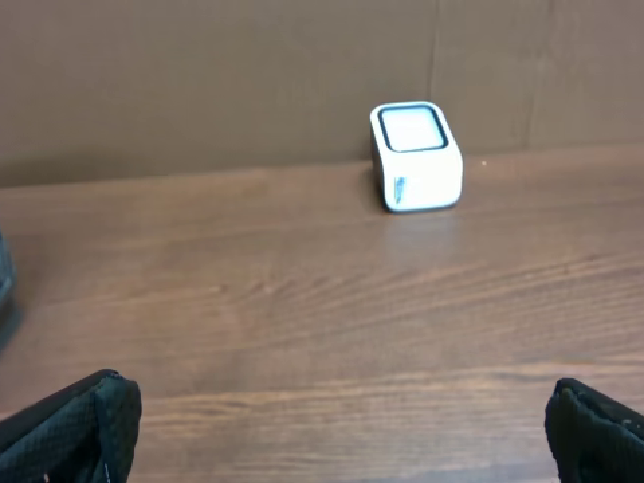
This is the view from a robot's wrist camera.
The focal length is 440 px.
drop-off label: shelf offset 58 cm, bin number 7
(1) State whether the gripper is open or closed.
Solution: The gripper is open.
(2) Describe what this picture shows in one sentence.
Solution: A small white block-shaped object with a dark-outlined panel on top sits on a brown wood-grain surface, with dark gripper fingers at the lower corners.
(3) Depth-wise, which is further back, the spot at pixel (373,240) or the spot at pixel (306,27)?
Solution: spot at pixel (306,27)
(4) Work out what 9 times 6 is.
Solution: 54
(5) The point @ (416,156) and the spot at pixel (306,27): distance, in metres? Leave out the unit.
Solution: 0.220
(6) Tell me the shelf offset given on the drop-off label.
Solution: The shelf offset is 58 cm.
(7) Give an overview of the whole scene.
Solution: A brown wood-grain surface fills most of the view, with a plain brown vertical panel behind it. A small white object with rounded edges stands near the back, right of centre. Two dark gripper fingers reach in from the lower corners, and part of another dark object shows at the left edge.
